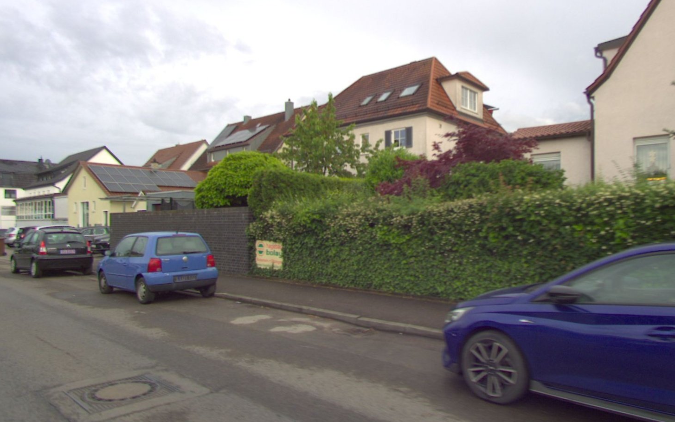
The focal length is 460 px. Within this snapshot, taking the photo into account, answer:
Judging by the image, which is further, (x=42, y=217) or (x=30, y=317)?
(x=42, y=217)

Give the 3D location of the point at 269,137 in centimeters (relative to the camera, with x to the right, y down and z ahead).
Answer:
(-625, -665, 4355)

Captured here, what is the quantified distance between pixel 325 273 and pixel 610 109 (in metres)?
10.2

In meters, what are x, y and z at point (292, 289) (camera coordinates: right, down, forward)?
(-1.06, 1.82, 11.12)

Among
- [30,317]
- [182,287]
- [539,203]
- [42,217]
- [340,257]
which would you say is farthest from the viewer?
[42,217]

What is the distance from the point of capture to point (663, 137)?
508 inches

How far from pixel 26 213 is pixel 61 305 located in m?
55.2

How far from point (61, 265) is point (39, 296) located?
4480mm

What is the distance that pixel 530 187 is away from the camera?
8811 mm

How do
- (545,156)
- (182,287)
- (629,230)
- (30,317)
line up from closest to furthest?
1. (629,230)
2. (30,317)
3. (182,287)
4. (545,156)

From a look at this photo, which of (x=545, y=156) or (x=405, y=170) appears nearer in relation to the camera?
(x=405, y=170)

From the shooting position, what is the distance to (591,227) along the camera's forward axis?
6.69 meters

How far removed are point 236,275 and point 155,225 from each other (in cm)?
539

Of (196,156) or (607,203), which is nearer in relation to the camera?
(607,203)

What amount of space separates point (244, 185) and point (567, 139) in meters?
11.0

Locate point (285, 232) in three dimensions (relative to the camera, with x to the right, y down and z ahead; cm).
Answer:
(-132, 55, 1190)

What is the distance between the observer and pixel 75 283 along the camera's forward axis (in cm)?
1416

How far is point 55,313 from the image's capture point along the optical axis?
29.7 feet

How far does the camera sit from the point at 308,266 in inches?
444

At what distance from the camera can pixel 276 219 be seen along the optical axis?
12001 millimetres

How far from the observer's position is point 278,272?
12195 mm

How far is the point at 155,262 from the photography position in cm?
978

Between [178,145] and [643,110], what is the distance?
6037cm
